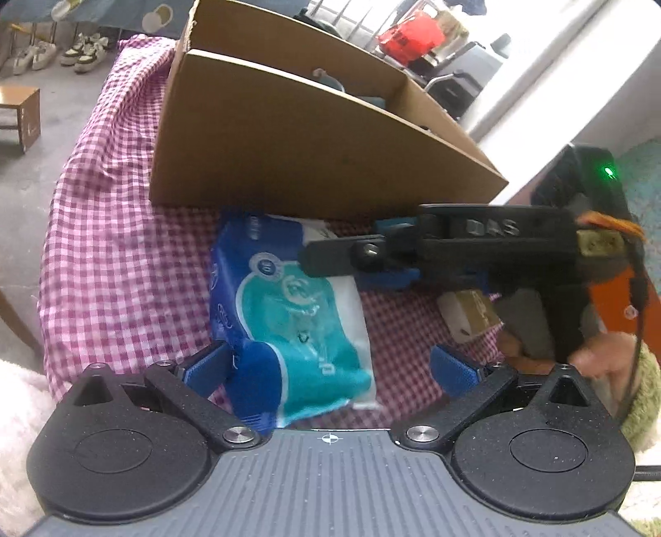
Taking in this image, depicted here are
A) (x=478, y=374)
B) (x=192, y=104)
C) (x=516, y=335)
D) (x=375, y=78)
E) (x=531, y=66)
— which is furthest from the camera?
(x=531, y=66)

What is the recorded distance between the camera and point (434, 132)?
400mm

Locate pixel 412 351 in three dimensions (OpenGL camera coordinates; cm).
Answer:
(6.3, -6.3, -23.5)

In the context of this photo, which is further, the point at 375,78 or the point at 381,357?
the point at 375,78

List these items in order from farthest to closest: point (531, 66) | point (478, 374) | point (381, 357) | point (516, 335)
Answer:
point (531, 66), point (381, 357), point (516, 335), point (478, 374)

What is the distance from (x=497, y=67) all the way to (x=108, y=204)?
171.1 centimetres

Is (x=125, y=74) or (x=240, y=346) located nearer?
(x=240, y=346)

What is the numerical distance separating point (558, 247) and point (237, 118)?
0.173m

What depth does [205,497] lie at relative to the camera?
39mm

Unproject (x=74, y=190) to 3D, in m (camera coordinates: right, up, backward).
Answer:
(-0.170, 0.053, -0.145)

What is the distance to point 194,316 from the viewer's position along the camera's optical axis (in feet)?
0.530

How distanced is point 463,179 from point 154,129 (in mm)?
294

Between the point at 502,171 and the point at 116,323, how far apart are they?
1.141 meters

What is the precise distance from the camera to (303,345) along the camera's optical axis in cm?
14.8

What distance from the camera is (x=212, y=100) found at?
13.5 cm

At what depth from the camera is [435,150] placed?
0.229 m

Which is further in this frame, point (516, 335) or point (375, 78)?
point (375, 78)

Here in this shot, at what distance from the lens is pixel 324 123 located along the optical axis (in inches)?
6.92

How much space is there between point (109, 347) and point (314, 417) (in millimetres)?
118

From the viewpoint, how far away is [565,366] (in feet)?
0.249

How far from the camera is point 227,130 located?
0.155m

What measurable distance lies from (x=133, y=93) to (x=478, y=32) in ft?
6.862

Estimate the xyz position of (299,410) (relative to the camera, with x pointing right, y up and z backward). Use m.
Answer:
(-0.015, -0.065, -0.134)
